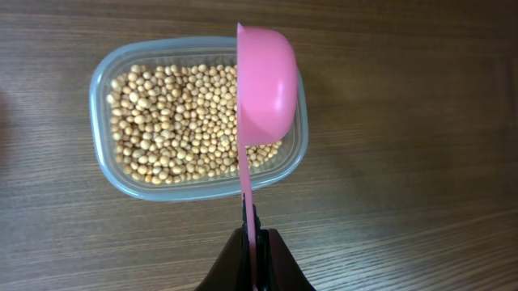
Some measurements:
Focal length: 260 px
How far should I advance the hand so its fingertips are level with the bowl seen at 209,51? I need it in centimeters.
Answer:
14.5
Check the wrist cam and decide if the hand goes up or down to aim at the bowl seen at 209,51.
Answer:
up
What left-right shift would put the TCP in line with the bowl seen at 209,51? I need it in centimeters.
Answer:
left by 3.8
